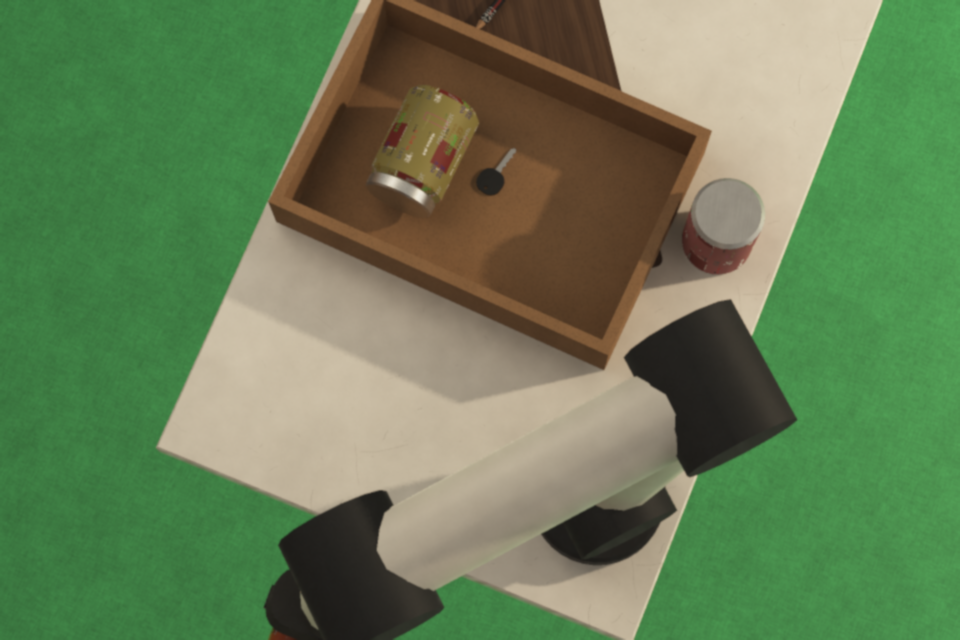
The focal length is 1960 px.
Camera-to-can @ (723, 226) range? Use meters. Number only.
Answer: 1.95
Camera-to-jar @ (422, 150) range? Use meters. Number only.
Answer: 2.00
Camera-to-spot at pixel (573, 294) range? Use meters. Number only.
Answer: 2.04
Camera-to-key @ (493, 177) range? Use meters. Number only.
Answer: 2.07
Camera-to-spot at pixel (607, 116) range? Use meters. Number only.
Answer: 2.07
Camera-to-spot at pixel (917, 497) range? Use meters. Number only.
Answer: 2.84
